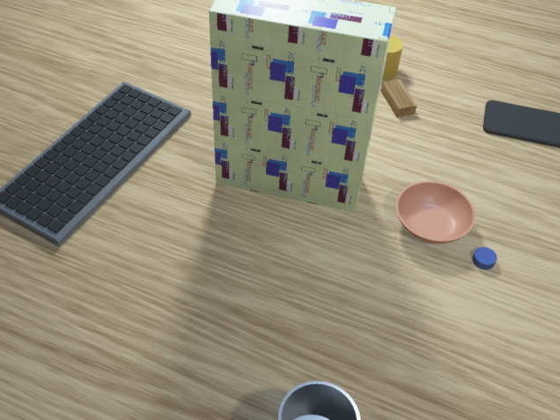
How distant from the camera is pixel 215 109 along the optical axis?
2.890 ft

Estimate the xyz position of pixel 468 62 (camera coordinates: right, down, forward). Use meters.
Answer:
(0.318, -0.249, 1.189)

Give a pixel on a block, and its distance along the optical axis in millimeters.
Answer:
(398, 98), 1095 millimeters

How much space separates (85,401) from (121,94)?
1.643ft

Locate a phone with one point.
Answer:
(535, 125)

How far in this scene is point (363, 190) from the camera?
39.06 inches

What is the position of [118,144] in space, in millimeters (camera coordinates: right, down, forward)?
(-235, -95, 1008)

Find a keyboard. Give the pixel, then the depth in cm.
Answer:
(87, 163), 98.1 cm

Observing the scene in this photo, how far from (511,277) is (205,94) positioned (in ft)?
1.765

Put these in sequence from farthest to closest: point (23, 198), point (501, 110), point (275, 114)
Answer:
point (501, 110) → point (23, 198) → point (275, 114)

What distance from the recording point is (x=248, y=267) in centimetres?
89.8

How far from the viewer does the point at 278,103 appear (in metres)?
0.848

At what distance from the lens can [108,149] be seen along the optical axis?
3.281 ft

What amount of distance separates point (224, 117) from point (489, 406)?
0.465 meters

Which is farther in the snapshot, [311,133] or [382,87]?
[382,87]

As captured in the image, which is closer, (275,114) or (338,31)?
(338,31)

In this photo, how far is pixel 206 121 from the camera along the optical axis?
1071 mm

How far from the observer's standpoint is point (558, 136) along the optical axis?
1.068 m

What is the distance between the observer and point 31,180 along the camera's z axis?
0.955 metres

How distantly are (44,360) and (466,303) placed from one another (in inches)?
20.27

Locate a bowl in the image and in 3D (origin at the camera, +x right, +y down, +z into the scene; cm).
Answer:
(435, 212), at (21.3, 0.3, 96.6)
